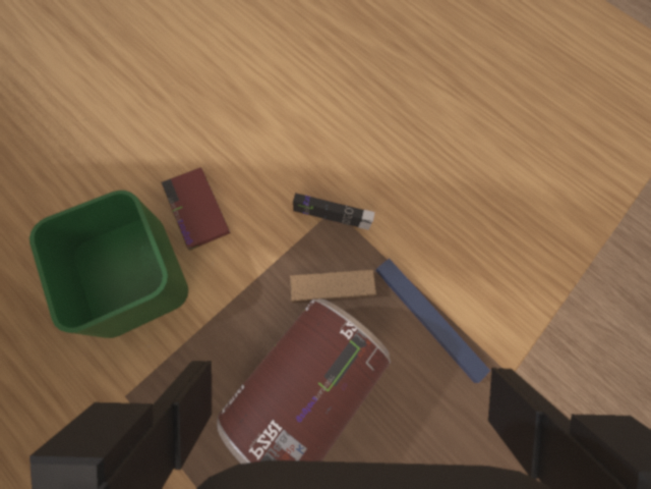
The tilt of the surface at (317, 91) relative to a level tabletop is 0°.
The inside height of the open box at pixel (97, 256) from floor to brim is 0.049 m.
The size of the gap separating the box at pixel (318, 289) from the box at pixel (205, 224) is 0.070 m.
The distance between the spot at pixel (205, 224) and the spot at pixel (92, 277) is 0.105 m.
